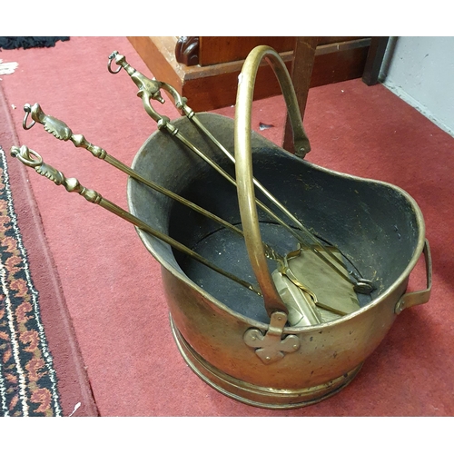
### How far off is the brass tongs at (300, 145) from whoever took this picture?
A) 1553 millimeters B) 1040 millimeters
B

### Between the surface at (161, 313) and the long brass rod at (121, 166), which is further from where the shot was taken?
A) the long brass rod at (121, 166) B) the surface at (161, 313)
B

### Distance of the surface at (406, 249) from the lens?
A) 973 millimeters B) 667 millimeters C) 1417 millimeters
A

